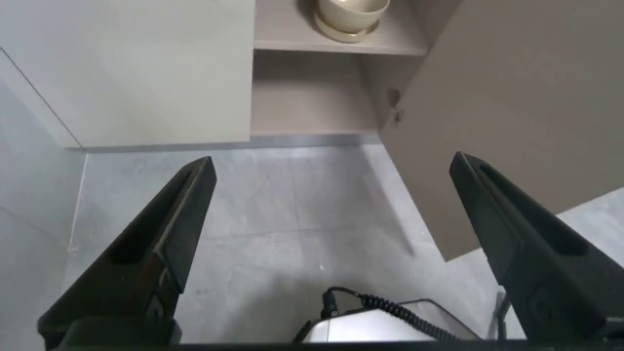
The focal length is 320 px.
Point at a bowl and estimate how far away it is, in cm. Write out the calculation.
Location: (347, 19)
Edges: (322, 16), (380, 16)
Span in pixels = 380 - 322 = 58 px
Real span ≈ 11.6 cm
Distance from the camera = focal length · real span / span in pixels = 320 · 11.6 / 58 = 64.0 cm
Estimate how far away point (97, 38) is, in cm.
49.9
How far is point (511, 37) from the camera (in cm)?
51.2
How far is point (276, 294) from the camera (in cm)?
76.5
